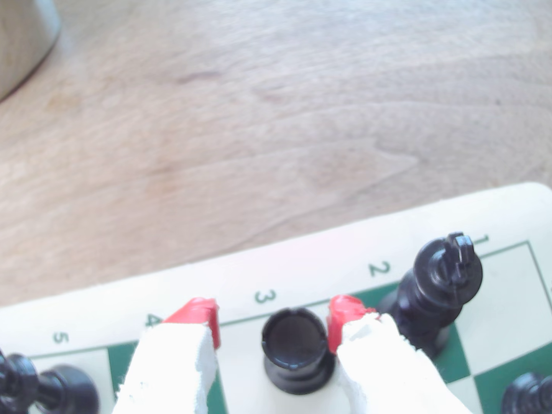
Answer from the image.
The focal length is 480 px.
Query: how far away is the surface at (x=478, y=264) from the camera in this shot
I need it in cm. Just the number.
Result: 9.1
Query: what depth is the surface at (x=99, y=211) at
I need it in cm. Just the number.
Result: 17.1
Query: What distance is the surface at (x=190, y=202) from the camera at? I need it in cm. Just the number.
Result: 16.9
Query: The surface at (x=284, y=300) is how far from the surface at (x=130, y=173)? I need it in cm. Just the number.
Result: 8.0
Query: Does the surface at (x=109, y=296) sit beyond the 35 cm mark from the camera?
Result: No.
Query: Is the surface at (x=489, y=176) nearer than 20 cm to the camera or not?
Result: Yes.
